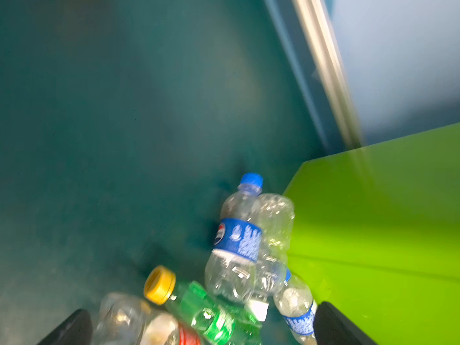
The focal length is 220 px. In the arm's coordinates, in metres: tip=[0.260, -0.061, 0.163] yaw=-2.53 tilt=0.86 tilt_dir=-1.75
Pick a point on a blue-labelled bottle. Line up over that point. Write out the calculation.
Blue-labelled bottle: at (231, 270)
Where the gripper would land: (94, 256)
Error right in the image ≈ 0.133 m
Error up in the image ≈ -0.024 m
Image right, in the arm's axes = (cos(yaw), sin(yaw)) = (cos(-2.53), sin(-2.53)) = (-0.819, -0.574)
Image up, in the arm's axes = (-sin(yaw), cos(yaw)) = (0.574, -0.819)
Move = error right × image right + error up × image up = 0.133 × (-0.819, -0.574) + (-0.024) × (0.574, -0.819) = (-0.123, -0.057) m
New position = tip + move = (0.260, -0.061) + (-0.123, -0.057) = (0.137, -0.118) m
Length of the move = √((-0.123)² + (-0.057)²) = 0.136 m
Lined up before moving (within 0.02 m)? 0.136 ≥ 0.02, so no
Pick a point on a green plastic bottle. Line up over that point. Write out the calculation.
Green plastic bottle: at (231, 331)
Where the gripper would land: (94, 256)
Error right in the image ≈ 0.116 m
Error up in the image ≈ -0.075 m
Image right, in the arm's axes = (cos(yaw), sin(yaw)) = (cos(-2.53), sin(-2.53)) = (-0.819, -0.574)
Image up, in the arm's axes = (-sin(yaw), cos(yaw)) = (0.574, -0.819)
Move = error right × image right + error up × image up = 0.116 × (-0.819, -0.574) + (-0.075) × (0.574, -0.819) = (-0.138, -0.005) m
New position = tip + move = (0.260, -0.061) + (-0.138, -0.005) = (0.122, -0.066) m
Length of the move = √((-0.138)² + (-0.005)²) = 0.138 m
Lined up before moving (within 0.02 m)? 0.138 ≥ 0.02, so no
